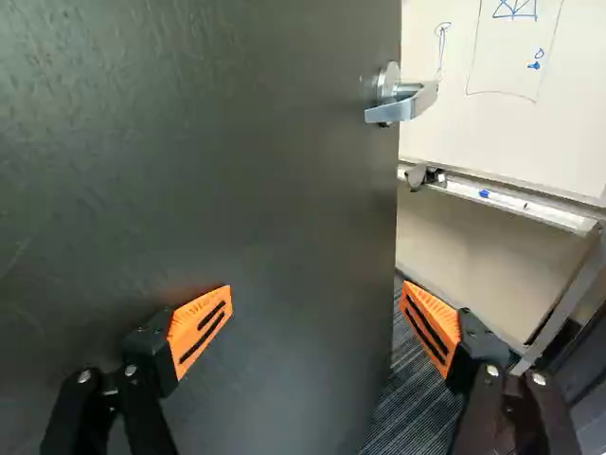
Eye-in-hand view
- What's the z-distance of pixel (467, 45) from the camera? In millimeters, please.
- Roughly 581 millimeters.
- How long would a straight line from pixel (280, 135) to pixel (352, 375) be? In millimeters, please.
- Straight line: 526 millimeters.
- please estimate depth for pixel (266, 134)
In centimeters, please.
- About 17.9 centimeters from the camera.
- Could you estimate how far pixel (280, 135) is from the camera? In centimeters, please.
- Roughly 19.2 centimeters from the viewpoint.
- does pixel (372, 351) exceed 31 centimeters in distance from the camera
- yes
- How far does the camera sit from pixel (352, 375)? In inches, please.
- Estimated at 20.1 inches.
